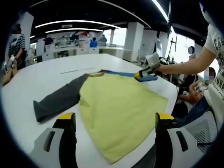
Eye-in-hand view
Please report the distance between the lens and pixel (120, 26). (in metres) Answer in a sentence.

From where the picture was taken, pixel (120, 26) is about 4.562 metres away.

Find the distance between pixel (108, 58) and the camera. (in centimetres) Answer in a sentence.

Along the camera's viewing axis, pixel (108, 58) is 87.7 centimetres out.

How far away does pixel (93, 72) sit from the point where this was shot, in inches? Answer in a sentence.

In camera coordinates, pixel (93, 72) has a depth of 18.7 inches.

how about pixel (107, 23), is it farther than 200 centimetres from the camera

Yes

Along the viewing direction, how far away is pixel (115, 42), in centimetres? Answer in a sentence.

The depth of pixel (115, 42) is 531.8 centimetres.

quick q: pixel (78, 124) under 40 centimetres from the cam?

Yes

